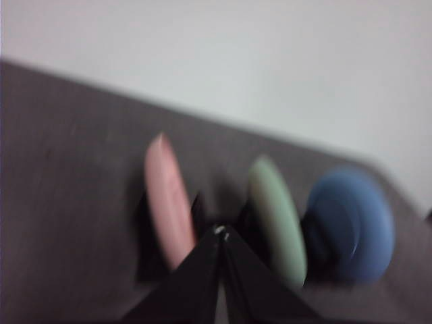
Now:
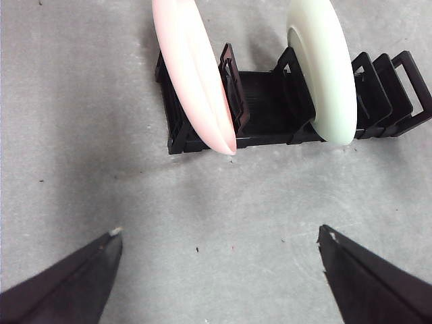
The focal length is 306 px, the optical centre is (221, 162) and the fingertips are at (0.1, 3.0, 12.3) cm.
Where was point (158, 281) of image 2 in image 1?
out of view
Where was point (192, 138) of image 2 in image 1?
[160, 269]
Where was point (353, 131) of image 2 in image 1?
[303, 270]
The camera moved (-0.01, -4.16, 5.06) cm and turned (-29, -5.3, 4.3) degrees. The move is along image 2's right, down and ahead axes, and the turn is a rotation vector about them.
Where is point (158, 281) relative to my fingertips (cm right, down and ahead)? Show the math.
In image 1: out of view, so can't triangulate
Depth ≈ 32.0 cm
Right of the camera = (x - centre x) · depth / focal length = (158 - 221) · 32.0 / 306 = -6.6 cm
Down from the camera = (y - centre y) · depth / focal length = (281 - 162) · 32.0 / 306 = 12.4 cm
Offset = (right, down, depth) - fingertips = (-6.6, 12.4, 32.0) - (0.1, 3.0, 12.3) = (-6.7, 9.4, 19.7) cm
Between the fingers? no
